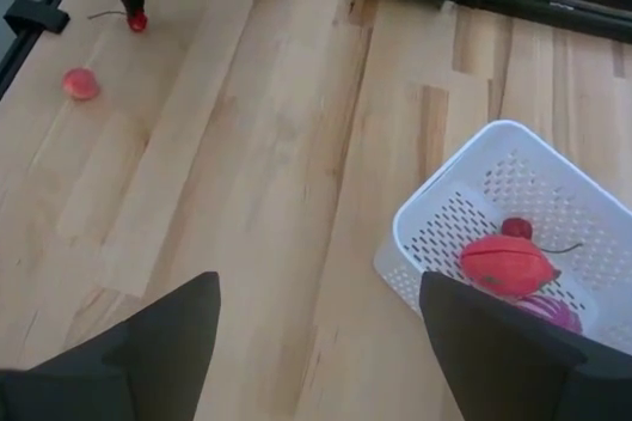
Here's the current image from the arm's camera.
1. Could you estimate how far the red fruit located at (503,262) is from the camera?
29.6 cm
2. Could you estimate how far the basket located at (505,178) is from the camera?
33.0 cm
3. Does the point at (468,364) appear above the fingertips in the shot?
no
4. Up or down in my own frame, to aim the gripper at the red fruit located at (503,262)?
down
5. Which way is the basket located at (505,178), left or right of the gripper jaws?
right
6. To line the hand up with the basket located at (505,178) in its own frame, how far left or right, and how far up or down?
right: 17.5 cm, down: 2.9 cm
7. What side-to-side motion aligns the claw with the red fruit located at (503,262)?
right: 15.4 cm
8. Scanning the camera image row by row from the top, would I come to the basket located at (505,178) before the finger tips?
yes
